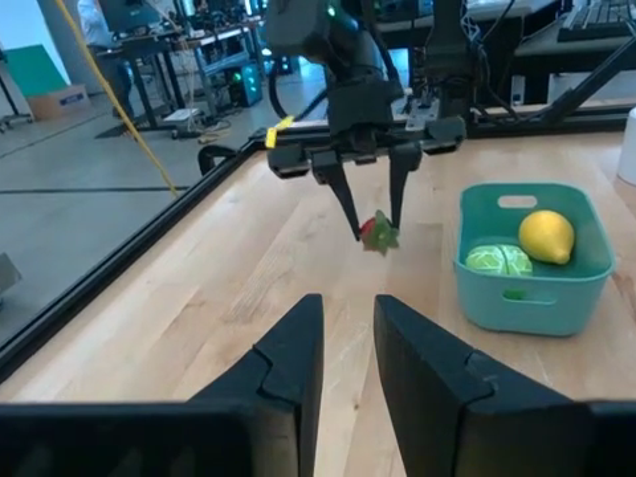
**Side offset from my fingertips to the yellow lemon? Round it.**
Right by 19 cm

